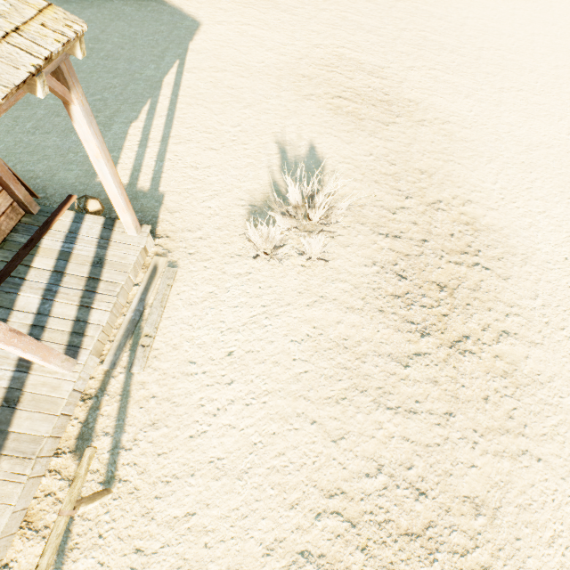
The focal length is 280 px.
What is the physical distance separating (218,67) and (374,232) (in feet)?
24.6

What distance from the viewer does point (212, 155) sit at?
6988 millimetres

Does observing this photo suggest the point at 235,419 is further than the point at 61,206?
No

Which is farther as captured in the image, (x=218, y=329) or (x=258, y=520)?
(x=218, y=329)

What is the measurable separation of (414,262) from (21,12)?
6586 millimetres

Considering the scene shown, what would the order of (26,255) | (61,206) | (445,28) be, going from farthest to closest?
1. (445,28)
2. (61,206)
3. (26,255)

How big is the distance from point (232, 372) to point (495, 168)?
9407 millimetres

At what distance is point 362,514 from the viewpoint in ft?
12.8

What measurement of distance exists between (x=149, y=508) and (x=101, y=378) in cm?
188

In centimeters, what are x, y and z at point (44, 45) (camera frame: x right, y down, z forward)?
(-199, -197, 235)

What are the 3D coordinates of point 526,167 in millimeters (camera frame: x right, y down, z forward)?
(7384, -3576, 8703)

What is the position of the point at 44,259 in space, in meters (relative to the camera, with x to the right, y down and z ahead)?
(-3.87, -0.41, 4.59)

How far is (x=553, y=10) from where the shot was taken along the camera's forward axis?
18094 mm

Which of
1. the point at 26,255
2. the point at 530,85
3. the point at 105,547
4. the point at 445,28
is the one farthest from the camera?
the point at 445,28

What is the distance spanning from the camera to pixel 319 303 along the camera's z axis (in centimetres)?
539

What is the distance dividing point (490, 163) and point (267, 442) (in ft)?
32.1

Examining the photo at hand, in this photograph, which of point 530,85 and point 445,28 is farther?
point 445,28

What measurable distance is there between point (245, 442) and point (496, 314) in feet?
17.9

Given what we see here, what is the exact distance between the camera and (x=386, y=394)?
186 inches

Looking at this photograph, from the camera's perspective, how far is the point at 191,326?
4.83 meters

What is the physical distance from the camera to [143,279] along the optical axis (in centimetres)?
509

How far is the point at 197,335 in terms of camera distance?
15.6 feet

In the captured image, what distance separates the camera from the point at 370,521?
3865mm
